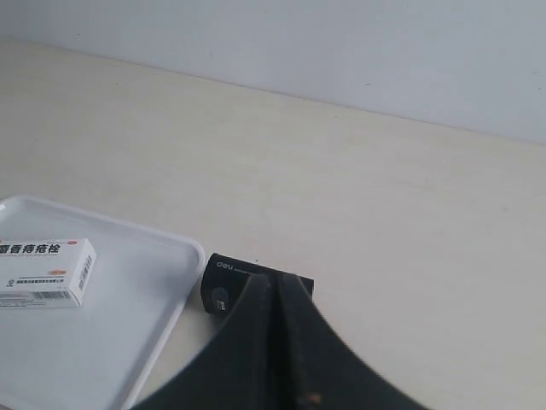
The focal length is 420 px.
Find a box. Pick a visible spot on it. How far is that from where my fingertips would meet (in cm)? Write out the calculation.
Where the fingertips would meet: at (270, 300), depth ~ 12.0 cm
Box: at (44, 273), depth ~ 39.3 cm
Forward = object depth - fingertip depth = 39.3 - 12.0 = 27.3 cm
Right of the fingertips ~ -21.0 cm
Down from the fingertips ~ 4.7 cm
Straight-line distance = sqrt(forward**2 + right**2 + down**2) = sqrt(27.3**2 + (-21.0)**2 + 4.7**2) = 34.8 cm
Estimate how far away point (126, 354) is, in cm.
37.3
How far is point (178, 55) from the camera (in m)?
0.687
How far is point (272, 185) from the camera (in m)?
0.521
